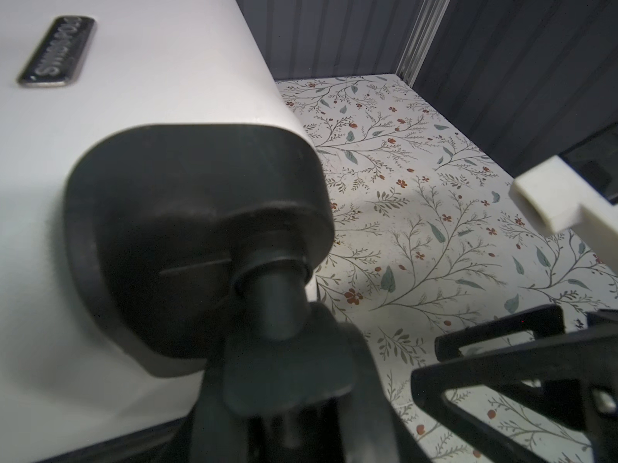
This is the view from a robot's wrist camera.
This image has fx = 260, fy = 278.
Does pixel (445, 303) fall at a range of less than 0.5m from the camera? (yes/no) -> yes
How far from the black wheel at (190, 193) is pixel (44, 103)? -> ~0.063m
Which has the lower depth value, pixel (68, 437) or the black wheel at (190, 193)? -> the black wheel at (190, 193)
